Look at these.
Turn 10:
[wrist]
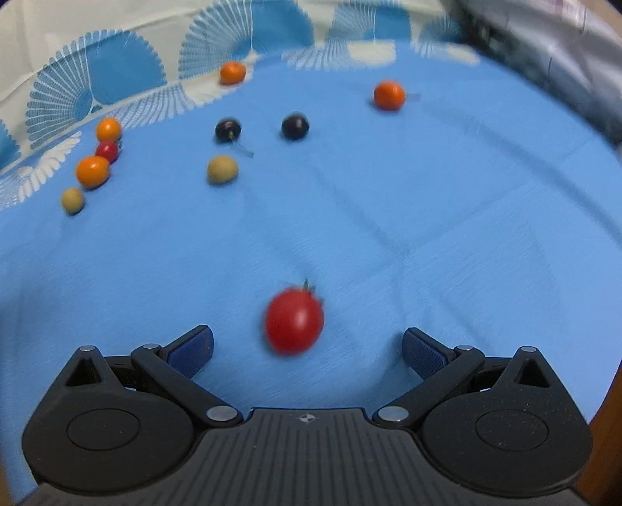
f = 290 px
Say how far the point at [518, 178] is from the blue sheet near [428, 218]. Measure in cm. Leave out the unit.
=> 13.7
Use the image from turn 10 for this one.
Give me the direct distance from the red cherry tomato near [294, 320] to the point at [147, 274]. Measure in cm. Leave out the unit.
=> 11.8
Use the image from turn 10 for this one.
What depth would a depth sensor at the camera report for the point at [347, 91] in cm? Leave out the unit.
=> 33.9
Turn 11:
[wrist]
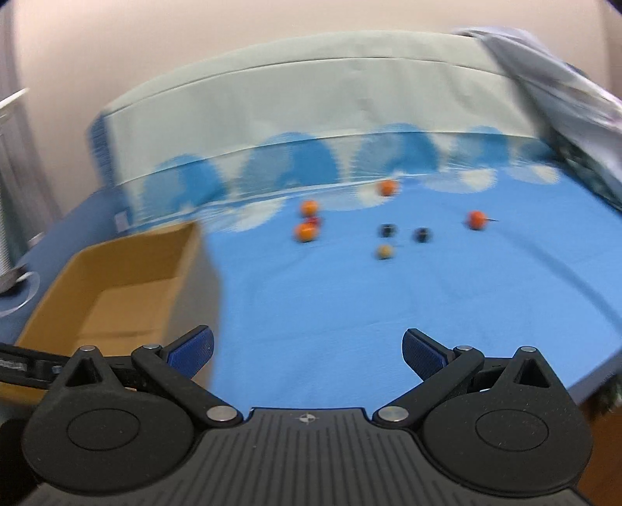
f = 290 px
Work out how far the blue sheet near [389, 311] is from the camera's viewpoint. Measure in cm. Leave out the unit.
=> 39.8
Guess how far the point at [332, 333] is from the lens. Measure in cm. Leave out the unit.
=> 38.5
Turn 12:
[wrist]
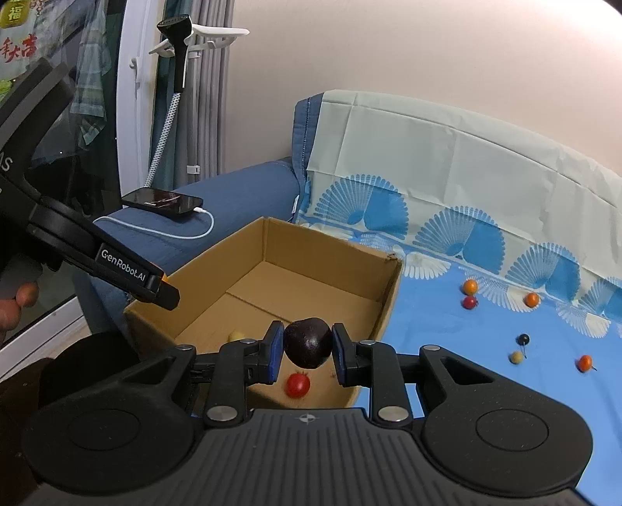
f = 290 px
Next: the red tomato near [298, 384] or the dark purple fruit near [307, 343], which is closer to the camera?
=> dark purple fruit
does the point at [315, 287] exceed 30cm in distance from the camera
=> yes
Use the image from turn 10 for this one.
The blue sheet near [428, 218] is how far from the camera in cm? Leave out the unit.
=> 20.0
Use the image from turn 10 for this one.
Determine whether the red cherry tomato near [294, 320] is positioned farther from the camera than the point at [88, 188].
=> no
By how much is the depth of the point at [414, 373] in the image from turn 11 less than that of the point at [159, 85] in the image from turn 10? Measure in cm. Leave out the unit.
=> 7.4
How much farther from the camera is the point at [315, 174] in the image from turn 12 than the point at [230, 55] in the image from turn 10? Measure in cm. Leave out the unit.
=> 40.3
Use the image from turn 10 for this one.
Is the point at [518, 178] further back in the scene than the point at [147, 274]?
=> yes
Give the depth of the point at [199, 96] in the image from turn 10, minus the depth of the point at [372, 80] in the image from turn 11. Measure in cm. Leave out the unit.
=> -29.6
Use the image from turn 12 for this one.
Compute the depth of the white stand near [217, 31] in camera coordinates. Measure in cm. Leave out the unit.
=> 61.4
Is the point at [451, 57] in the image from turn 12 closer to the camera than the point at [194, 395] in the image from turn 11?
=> no
